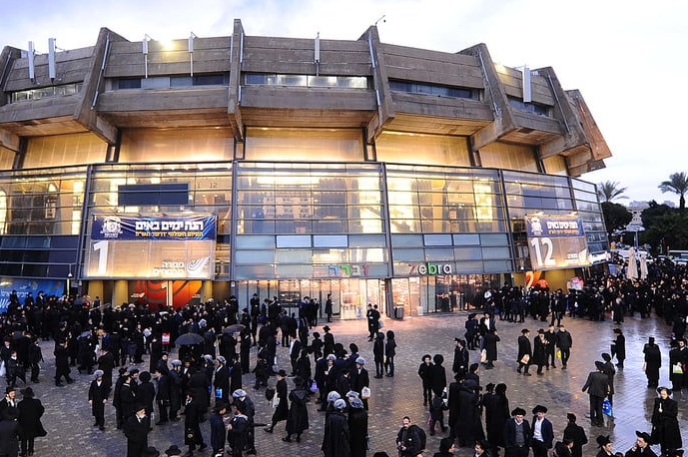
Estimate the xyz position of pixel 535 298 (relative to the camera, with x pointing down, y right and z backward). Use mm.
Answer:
(4057, 11002, -30704)

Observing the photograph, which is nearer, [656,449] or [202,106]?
[656,449]

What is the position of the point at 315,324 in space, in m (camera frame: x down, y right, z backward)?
(5.55, -1.79, -29.37)

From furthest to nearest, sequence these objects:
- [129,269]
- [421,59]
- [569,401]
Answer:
[421,59]
[129,269]
[569,401]

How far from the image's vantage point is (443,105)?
34.9 meters

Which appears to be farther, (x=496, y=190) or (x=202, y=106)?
(x=496, y=190)

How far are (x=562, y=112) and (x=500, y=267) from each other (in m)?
14.4

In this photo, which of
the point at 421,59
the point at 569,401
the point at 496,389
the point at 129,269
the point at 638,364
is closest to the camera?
the point at 496,389

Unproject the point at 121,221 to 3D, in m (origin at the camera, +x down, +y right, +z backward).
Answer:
(-0.50, -14.02, -30.52)

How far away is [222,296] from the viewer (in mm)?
33016

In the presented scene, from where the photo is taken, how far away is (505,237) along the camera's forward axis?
37775 millimetres

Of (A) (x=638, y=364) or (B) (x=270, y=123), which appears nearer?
(A) (x=638, y=364)

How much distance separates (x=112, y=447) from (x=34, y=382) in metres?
7.38

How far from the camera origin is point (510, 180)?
131 feet

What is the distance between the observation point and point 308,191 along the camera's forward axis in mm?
33606

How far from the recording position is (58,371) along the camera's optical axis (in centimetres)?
1667

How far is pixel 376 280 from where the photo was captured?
33667 mm

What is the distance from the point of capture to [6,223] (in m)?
34.1

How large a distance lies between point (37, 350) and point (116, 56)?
23543 mm

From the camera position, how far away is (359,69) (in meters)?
34.6

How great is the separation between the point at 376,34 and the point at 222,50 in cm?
1068

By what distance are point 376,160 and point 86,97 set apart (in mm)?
19583

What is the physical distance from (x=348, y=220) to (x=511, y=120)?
43.5 ft
